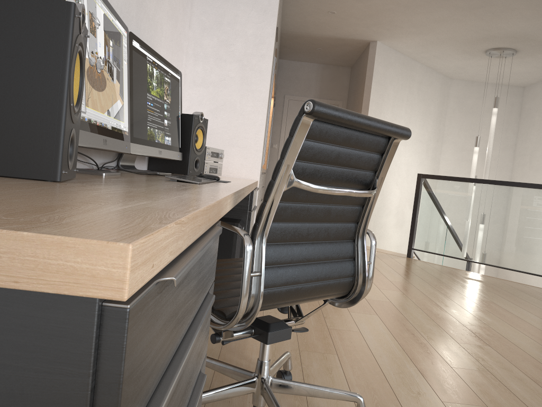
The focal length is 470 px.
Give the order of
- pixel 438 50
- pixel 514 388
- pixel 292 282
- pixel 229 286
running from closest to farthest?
pixel 292 282 → pixel 229 286 → pixel 514 388 → pixel 438 50

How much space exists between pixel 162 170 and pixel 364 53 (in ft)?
15.9

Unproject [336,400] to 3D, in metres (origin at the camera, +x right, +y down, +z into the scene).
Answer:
(0.24, 0.73, 1.74)

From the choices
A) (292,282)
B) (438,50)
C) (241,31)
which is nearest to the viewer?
(292,282)

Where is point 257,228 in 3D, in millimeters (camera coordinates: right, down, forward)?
(-34, 63, 1179)

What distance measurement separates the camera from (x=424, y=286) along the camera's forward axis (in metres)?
4.01

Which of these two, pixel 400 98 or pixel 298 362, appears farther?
pixel 400 98

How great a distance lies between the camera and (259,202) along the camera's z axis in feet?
14.2

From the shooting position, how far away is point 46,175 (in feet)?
2.82

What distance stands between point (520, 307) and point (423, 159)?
13.7 ft

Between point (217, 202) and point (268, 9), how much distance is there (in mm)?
2754

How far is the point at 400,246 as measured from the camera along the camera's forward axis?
730cm

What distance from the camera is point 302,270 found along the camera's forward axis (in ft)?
4.36

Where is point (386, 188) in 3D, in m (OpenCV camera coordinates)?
(1.67, -0.22, 6.80)

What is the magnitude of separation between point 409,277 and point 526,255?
1.35 m

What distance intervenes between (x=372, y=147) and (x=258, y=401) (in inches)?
33.9

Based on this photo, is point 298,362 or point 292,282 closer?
point 292,282

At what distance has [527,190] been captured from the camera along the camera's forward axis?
15.4 ft

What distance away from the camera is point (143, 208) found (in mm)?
583

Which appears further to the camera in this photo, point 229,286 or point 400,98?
point 400,98

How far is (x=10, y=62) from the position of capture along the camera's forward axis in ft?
2.72

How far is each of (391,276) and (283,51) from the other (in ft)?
14.3

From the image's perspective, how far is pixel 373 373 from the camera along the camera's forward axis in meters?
2.03
